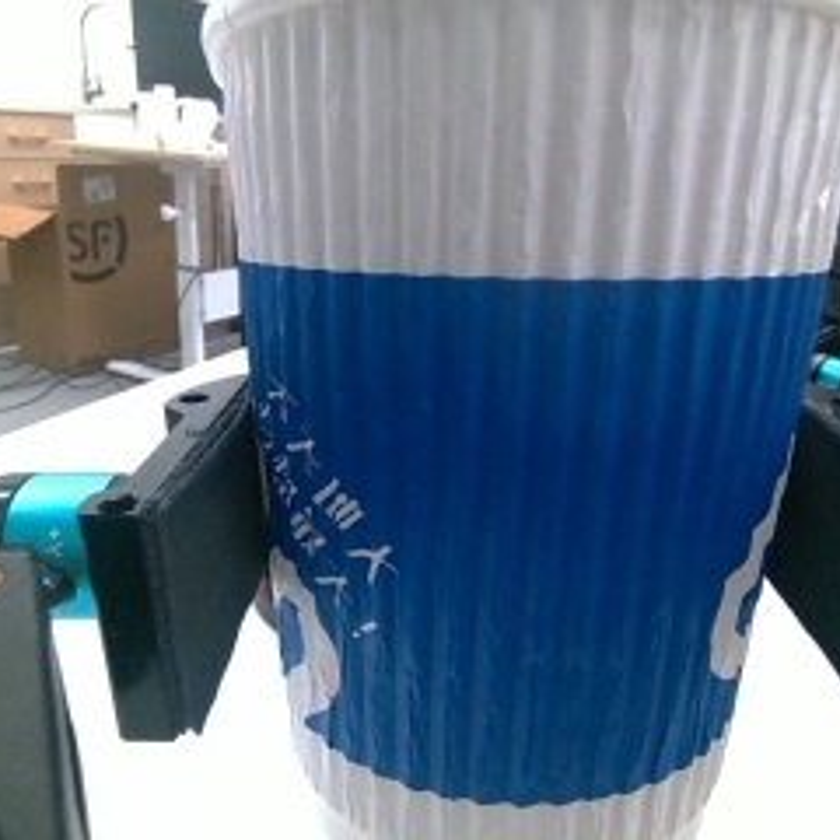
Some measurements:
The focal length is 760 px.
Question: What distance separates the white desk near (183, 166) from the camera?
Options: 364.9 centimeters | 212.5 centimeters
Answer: 212.5 centimeters

